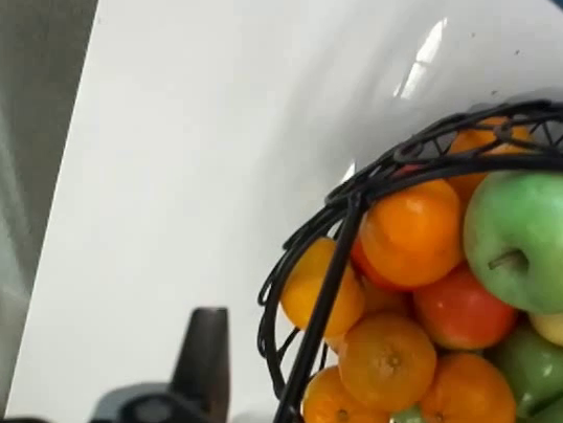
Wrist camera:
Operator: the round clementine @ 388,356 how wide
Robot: 0.052 m.
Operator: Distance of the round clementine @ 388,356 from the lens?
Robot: 0.419 m.
